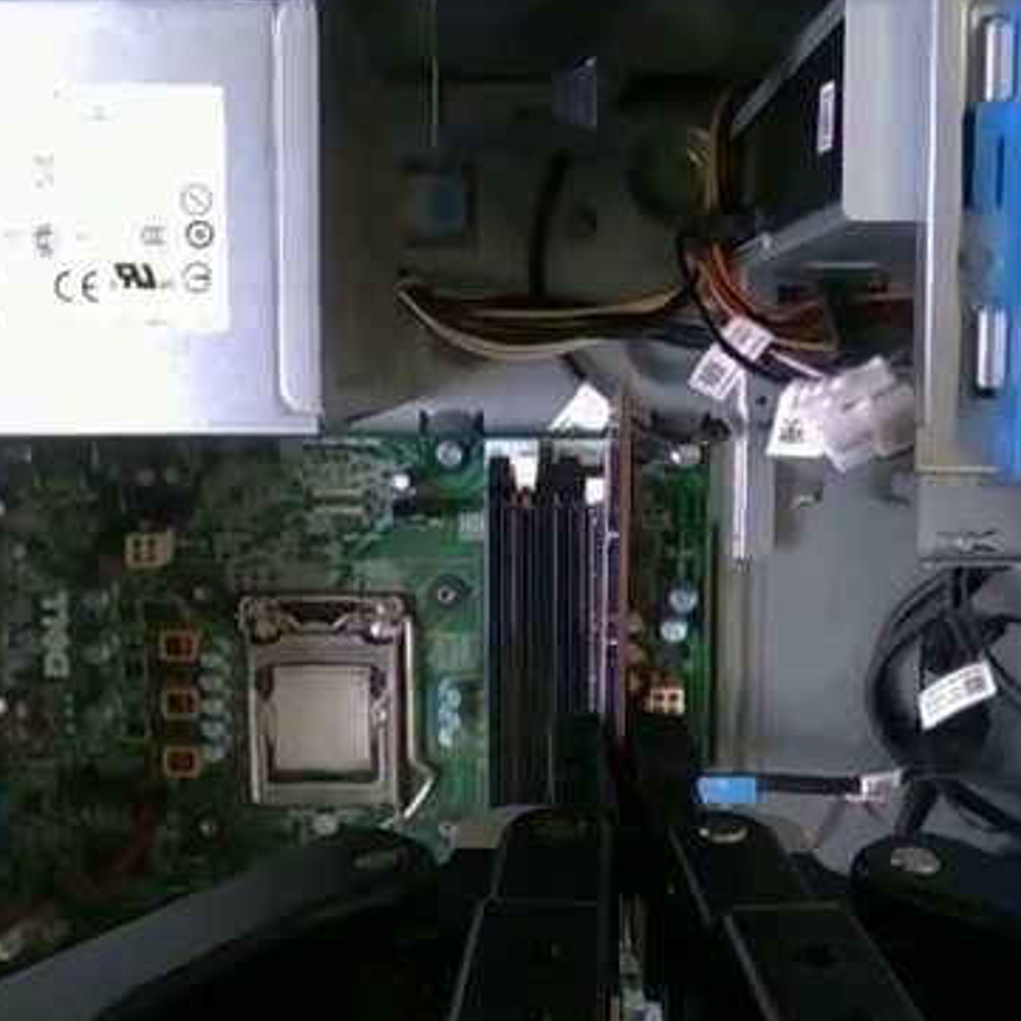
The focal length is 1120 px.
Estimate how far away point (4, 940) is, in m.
0.354
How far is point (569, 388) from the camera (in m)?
0.349
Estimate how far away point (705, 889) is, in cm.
10.7
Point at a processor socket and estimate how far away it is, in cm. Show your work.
Pixel: (332, 660)
Edge pixels: (325, 595), (325, 807)
Size in the image = 807 - 595 = 212 px
Actual size ≈ 6.7 cm
Distance from the camera = focal length * actual size / size in the image = 1120 * 6.7 / 212 = 35.4 cm
